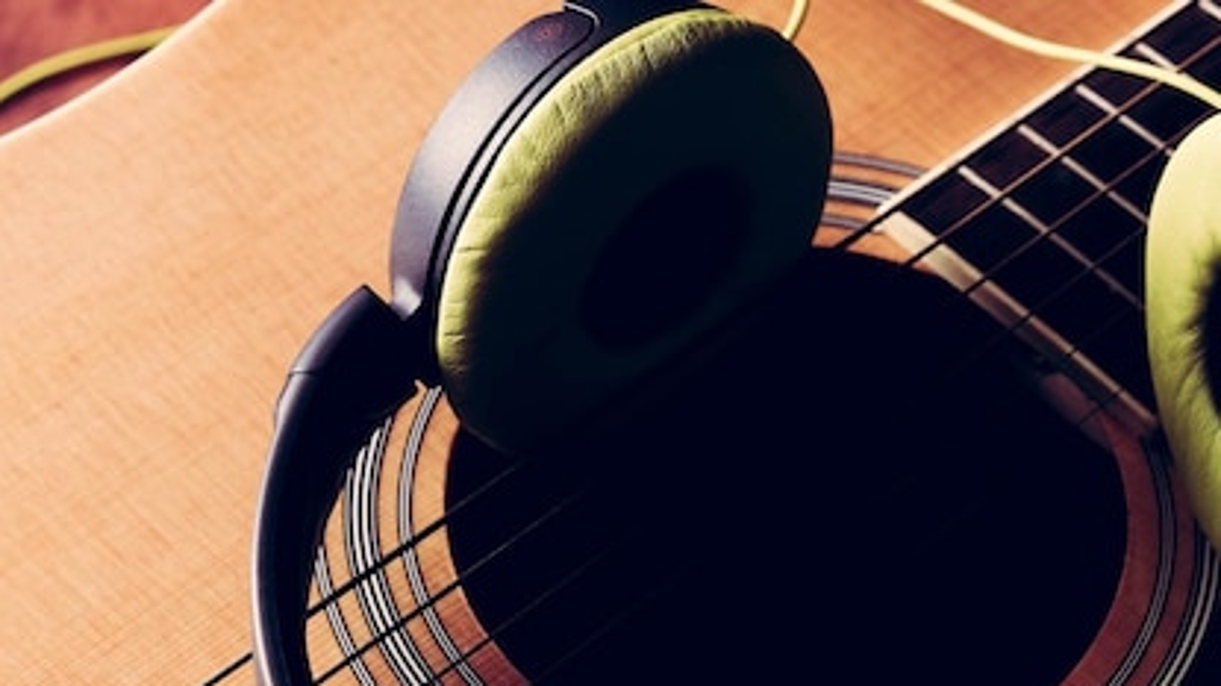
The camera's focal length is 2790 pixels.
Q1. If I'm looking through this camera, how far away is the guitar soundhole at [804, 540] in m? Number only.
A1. 0.447

